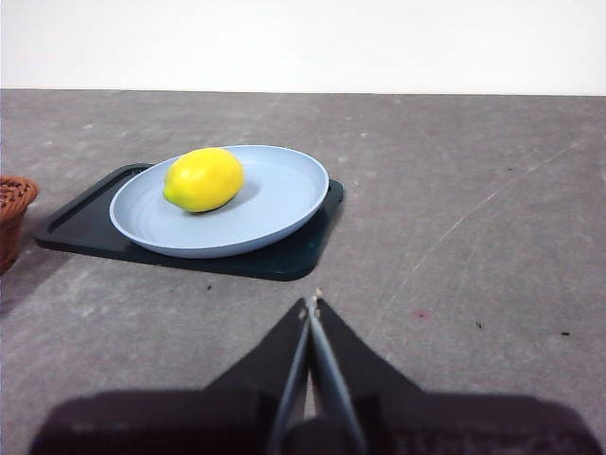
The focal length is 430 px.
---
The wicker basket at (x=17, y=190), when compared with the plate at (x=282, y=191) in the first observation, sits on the left.
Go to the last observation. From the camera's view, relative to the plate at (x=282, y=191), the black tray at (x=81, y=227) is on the left.
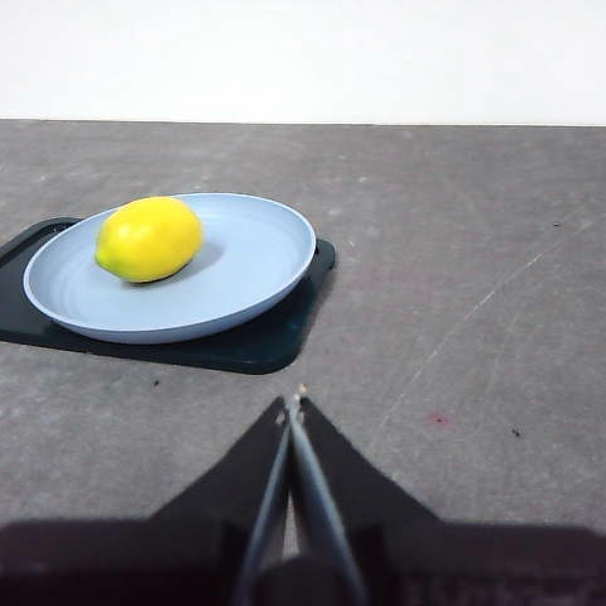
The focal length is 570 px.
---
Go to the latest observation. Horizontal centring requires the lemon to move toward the right.
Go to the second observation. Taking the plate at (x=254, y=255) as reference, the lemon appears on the left side in the photo.
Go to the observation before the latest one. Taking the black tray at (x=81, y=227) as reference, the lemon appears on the right side in the photo.
